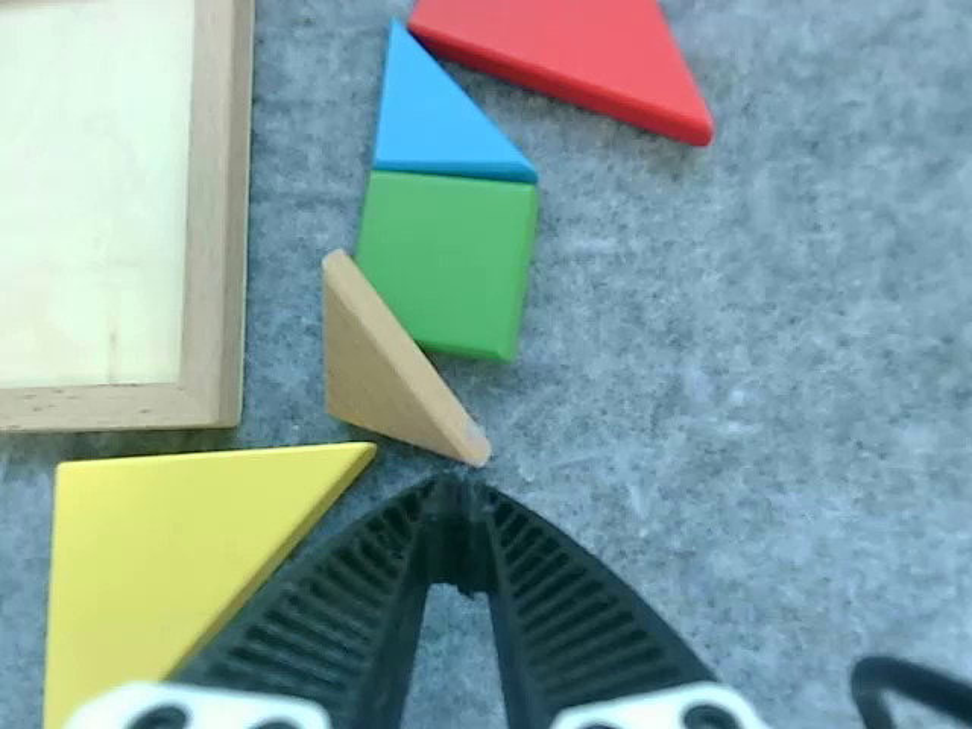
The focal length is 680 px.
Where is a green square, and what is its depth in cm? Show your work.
Location: (444, 242)
Endpoints: (430, 347), (455, 176)
Span in the image = sqrt((455 - 430)**2 + (347 - 176)**2) = 173 px
Real span ~ 3.5 cm
Distance = focal length * real span / span in the image = 680 * 3.5 / 173 = 13.8 cm
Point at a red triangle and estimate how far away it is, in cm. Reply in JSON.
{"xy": [605, 56], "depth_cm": 13.7}
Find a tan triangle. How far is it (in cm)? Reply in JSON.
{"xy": [386, 388], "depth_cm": 12.8}
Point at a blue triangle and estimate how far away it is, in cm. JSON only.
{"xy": [433, 132], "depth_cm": 13.9}
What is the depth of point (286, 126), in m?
0.155
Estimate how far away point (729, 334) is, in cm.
13.4
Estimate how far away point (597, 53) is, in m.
0.138
